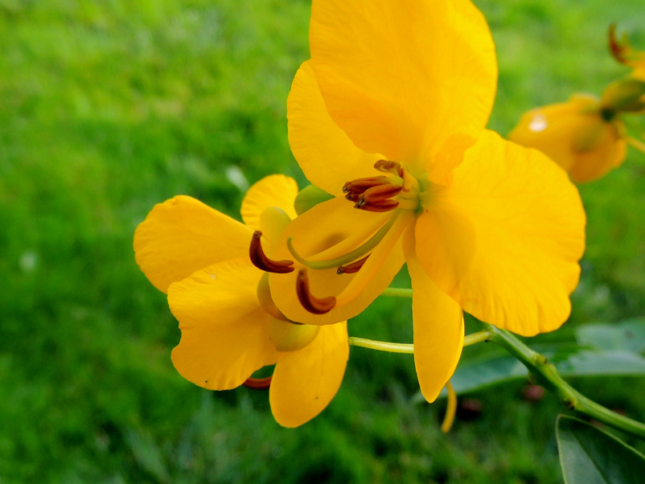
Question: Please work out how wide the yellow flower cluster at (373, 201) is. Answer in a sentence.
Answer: For the yellow flower cluster at (373, 201), the width is 0.045 m.

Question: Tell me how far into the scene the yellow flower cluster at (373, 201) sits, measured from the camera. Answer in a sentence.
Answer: The yellow flower cluster at (373, 201) appears at a camera distance of 0.102 m.

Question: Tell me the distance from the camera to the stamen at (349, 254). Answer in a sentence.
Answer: The z-distance from the camera to the stamen at (349, 254) is 0.104 m.

